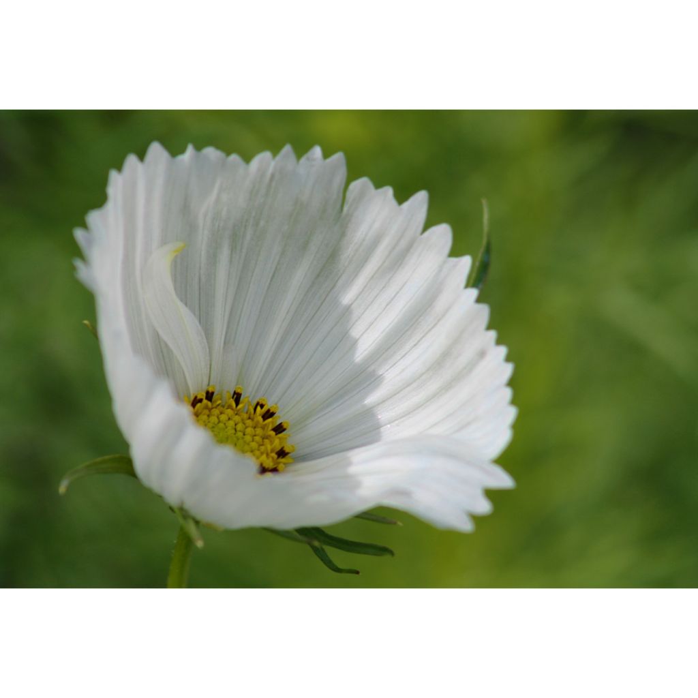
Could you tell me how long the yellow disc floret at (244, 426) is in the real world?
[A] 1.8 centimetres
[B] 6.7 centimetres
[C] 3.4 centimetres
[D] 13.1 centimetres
A
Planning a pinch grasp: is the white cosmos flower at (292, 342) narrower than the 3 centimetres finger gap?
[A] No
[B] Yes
A
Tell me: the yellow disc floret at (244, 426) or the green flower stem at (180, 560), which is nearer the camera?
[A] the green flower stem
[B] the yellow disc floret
A
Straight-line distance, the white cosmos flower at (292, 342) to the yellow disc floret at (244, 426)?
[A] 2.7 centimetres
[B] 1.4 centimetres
B
